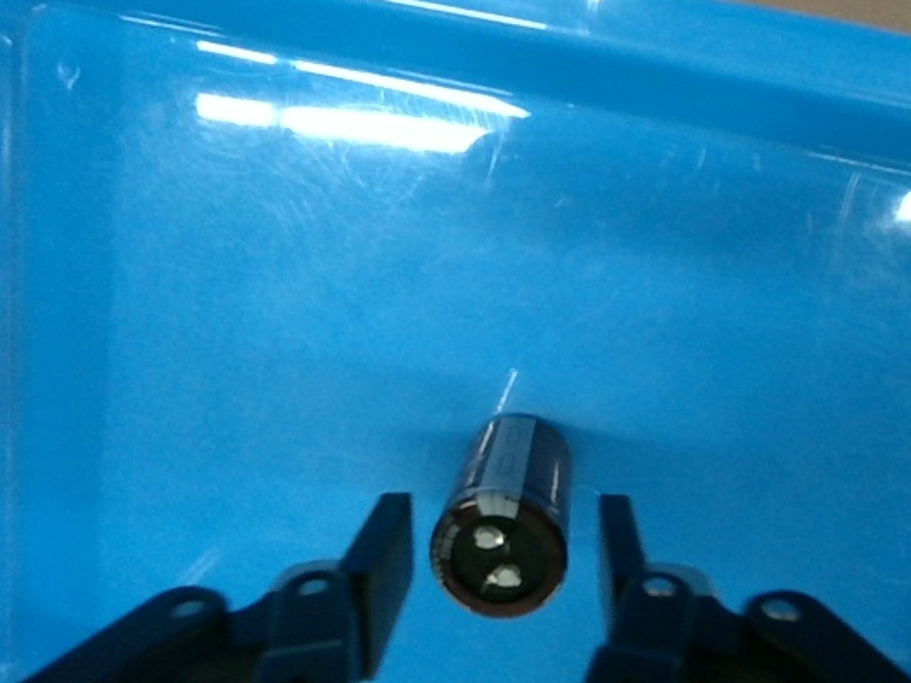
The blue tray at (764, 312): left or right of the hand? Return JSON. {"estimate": "right"}
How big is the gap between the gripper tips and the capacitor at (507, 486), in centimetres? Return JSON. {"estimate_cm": 3.0}
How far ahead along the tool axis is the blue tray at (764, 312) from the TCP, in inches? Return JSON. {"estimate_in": 0.6}
